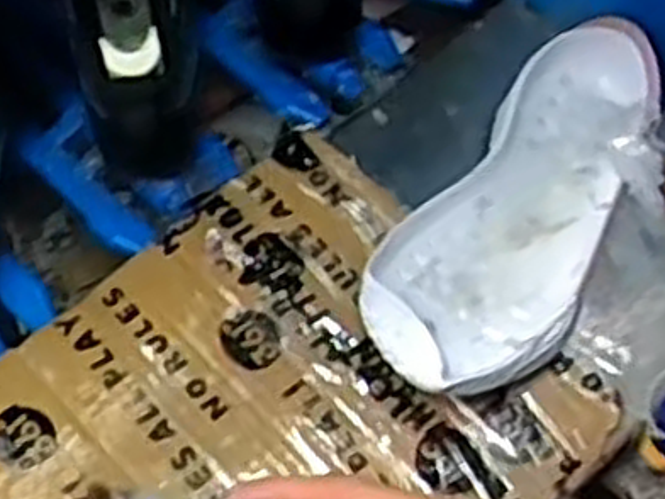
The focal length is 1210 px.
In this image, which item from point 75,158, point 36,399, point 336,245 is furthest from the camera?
point 75,158

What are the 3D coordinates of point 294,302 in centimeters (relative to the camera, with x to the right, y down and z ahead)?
(-2.0, 2.8, 63.3)

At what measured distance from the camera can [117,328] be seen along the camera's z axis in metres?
0.612

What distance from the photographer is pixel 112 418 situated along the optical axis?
1.941 ft

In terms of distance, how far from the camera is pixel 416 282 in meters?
0.625

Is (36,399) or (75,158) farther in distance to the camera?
(75,158)

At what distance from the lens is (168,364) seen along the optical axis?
60.5cm

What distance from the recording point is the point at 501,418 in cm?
61.5

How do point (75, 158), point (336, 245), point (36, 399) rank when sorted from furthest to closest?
1. point (75, 158)
2. point (336, 245)
3. point (36, 399)

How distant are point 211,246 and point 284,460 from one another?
127mm

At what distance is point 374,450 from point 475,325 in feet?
0.273

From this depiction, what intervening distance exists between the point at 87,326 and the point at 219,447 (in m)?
0.092

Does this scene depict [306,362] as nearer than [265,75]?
Yes

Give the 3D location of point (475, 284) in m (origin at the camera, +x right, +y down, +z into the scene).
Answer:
(0.074, 0.018, 0.640)

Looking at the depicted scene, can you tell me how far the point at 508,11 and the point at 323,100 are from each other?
0.410 feet

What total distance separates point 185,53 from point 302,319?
175 mm

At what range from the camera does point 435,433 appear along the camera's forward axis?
0.608m

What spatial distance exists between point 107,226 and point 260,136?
0.155 metres

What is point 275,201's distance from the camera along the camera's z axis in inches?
26.02

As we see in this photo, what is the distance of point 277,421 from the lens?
599 millimetres

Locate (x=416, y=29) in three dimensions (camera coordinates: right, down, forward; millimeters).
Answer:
(61, -160, 898)

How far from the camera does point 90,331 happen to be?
608 millimetres

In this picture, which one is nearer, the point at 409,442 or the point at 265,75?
the point at 409,442
